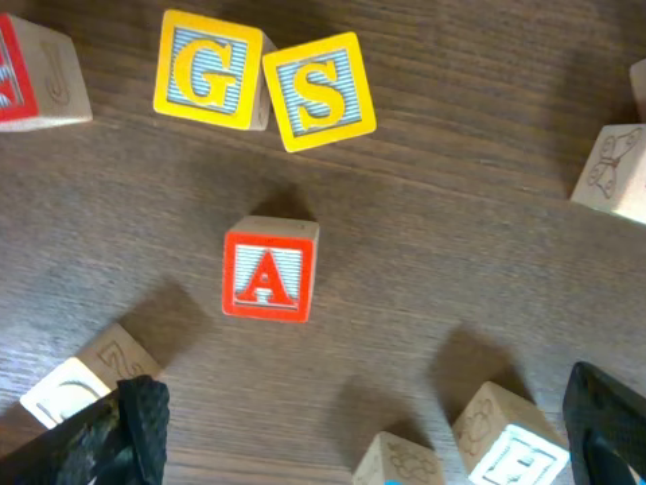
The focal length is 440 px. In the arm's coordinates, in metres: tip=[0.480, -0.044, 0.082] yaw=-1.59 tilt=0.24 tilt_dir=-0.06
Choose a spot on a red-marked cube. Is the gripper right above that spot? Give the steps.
Red-marked cube: at (272, 243)
Where the gripper would land: (347, 278)
Error right in the picture ~ -0.025 m
Error up in the picture ~ 0.022 m
Picture right, in the arm's axes = (cos(yaw), sin(yaw)) = (cos(-1.59), sin(-1.59)) = (-0.019, -1.000)
Picture up, in the arm's axes = (-sin(yaw), cos(yaw)) = (1.000, -0.019)
Move = error right * picture right + error up * picture up = -0.025 * (-0.019, -1.000) + 0.022 * (1.000, -0.019) = (0.022, 0.025) m
New position = tip + move = (0.480, -0.044) + (0.022, 0.025) = (0.502, -0.019) m
Distance to move = sqrt(0.022**2 + 0.025**2) = 0.033 m
Lined up (within 0.02 m)? 0.033 >= 0.02, so no
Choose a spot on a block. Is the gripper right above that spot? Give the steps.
Block: at (314, 72)
Where the gripper would land: (347, 278)
Error right in the picture ~ -0.010 m
Error up in the picture ~ 0.077 m
Picture right, in the arm's axes = (cos(yaw), sin(yaw)) = (cos(-1.59), sin(-1.59)) = (-0.019, -1.000)
Picture up, in the arm's axes = (-sin(yaw), cos(yaw)) = (1.000, -0.019)
Move = error right * picture right + error up * picture up = -0.010 * (-0.019, -1.000) + 0.077 * (1.000, -0.019) = (0.077, 0.009) m
New position = tip + move = (0.480, -0.044) + (0.077, 0.009) = (0.557, -0.035) m
Distance to move = sqrt(0.077**2 + 0.009**2) = 0.078 m
Lined up (within 0.02 m)? 0.078 >= 0.02, so no
